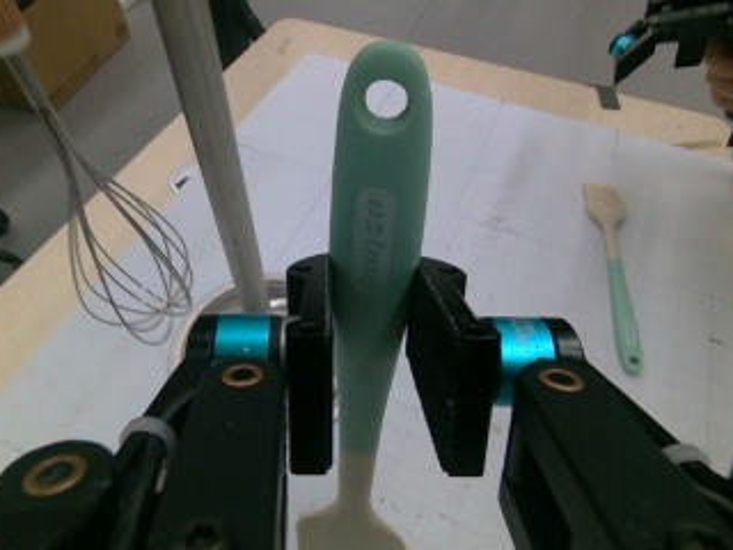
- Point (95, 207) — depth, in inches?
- 18.5 inches
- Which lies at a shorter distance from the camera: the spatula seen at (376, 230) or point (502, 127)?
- the spatula seen at (376, 230)
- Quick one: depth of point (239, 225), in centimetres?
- 25.2 centimetres
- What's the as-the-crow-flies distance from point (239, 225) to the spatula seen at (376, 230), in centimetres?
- 17.4 centimetres
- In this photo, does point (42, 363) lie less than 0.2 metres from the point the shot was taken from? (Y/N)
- N
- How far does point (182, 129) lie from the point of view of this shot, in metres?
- 0.557 metres
